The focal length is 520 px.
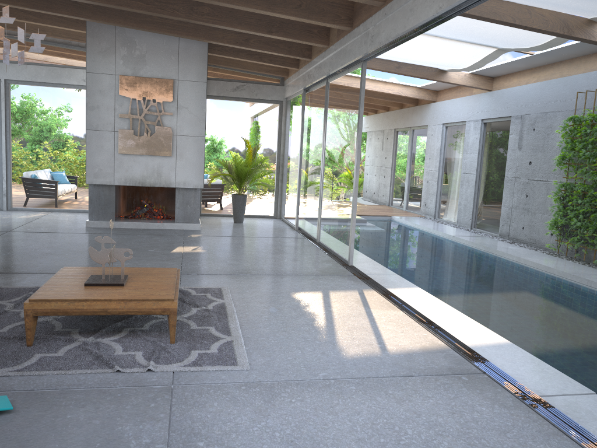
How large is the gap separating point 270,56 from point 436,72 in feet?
11.9

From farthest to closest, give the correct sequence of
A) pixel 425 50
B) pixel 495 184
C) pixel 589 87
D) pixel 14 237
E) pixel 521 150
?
pixel 495 184 → pixel 521 150 → pixel 425 50 → pixel 589 87 → pixel 14 237

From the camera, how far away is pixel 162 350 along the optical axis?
12.2ft

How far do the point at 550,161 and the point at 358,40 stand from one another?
4785 millimetres

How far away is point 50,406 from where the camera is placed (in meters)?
2.87

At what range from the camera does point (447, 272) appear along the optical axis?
7.32m

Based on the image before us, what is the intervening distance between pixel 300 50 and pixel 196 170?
2.82m

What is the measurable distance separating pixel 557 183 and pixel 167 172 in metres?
6.80

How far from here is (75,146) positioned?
432 inches

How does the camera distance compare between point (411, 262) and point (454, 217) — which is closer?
point (411, 262)

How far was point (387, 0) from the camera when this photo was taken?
5535 millimetres

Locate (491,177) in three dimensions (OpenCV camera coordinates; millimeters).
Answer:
(4179, -1002, 11179)

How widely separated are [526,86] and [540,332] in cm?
665

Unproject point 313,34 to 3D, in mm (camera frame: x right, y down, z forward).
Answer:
(233, -2850, 7789)

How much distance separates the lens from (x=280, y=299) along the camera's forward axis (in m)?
5.26

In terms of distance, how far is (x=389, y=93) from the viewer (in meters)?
13.5

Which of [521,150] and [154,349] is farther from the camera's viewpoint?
[521,150]

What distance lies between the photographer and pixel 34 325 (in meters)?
3.68

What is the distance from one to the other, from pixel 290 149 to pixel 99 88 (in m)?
4.00

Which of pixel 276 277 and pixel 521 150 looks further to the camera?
pixel 521 150

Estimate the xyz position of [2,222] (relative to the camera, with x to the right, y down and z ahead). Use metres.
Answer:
(-5.28, -0.03, 9.20)

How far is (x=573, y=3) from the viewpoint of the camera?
20.4 ft

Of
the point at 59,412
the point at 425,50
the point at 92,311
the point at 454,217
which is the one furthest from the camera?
the point at 454,217
